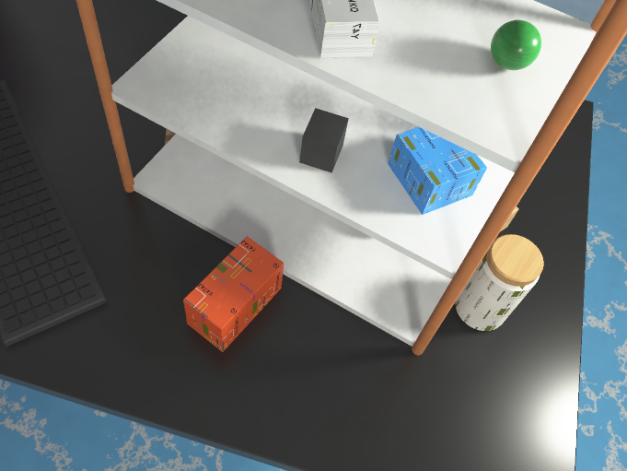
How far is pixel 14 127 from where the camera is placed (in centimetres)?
95.9

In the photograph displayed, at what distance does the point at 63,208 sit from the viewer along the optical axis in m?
0.899

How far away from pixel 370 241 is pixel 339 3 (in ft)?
1.409

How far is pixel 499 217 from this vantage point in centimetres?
57.1

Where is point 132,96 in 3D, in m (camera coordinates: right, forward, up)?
(-0.218, 0.772, 0.167)

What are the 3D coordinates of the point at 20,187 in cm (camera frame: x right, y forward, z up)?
(-41.3, 90.5, 6.8)

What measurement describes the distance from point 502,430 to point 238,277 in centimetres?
37.8

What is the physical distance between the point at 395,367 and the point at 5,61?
79.1 cm

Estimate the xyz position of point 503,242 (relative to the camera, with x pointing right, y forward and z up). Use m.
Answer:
(0.229, 0.780, -0.009)

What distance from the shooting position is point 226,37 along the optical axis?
2.757 feet

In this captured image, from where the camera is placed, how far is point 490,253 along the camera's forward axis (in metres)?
0.772

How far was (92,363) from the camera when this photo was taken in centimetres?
80.1

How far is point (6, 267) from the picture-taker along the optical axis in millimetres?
839

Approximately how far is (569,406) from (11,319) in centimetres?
71.4

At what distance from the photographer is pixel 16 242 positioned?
0.859 m

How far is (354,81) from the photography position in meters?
0.556

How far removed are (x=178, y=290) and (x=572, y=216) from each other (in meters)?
0.601

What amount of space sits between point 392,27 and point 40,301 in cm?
55.0
